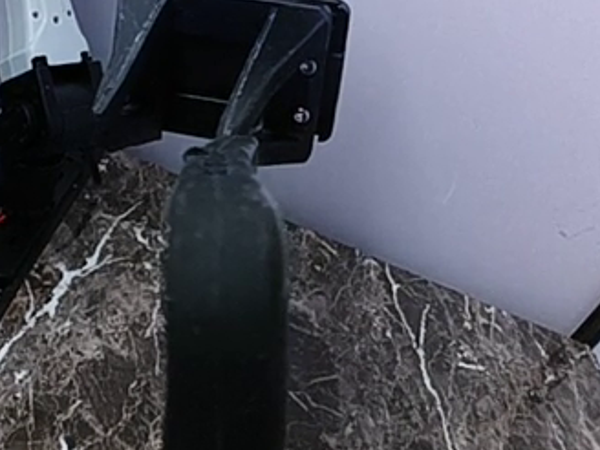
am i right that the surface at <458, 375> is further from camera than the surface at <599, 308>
no
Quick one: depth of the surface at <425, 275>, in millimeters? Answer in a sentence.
From the viewpoint of this photo, the surface at <425, 275> is 824 mm away.
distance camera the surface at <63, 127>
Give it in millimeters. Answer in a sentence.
The camera sees the surface at <63, 127> at a depth of 442 mm.
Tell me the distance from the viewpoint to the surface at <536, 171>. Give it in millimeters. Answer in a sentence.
Measured from the camera, the surface at <536, 171> is 743 mm away.
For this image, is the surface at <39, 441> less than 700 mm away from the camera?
yes
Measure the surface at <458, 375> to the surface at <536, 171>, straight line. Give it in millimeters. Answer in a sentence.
Measured in 3D, the distance from the surface at <458, 375> to the surface at <536, 171> is 275 mm.
